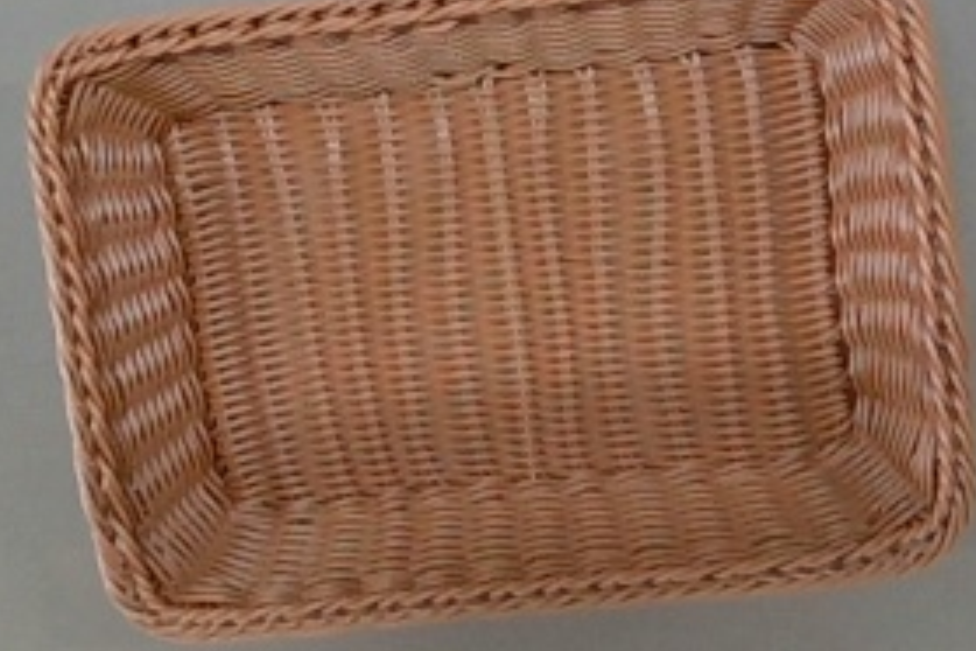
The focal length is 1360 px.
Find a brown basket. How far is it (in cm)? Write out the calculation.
Location: (484, 295)
Opposite edges: (62, 348), (952, 245)
Size in pixels = √((952 - 62)² + (348 - 245)²) = 896 px
Real size ≈ 34.1 cm
Depth = focal length · real size / size in pixels = 1360 · 34.1 / 896 = 51.8 cm
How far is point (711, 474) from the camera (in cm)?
57.3
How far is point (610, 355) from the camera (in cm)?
57.5
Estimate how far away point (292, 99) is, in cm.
56.7
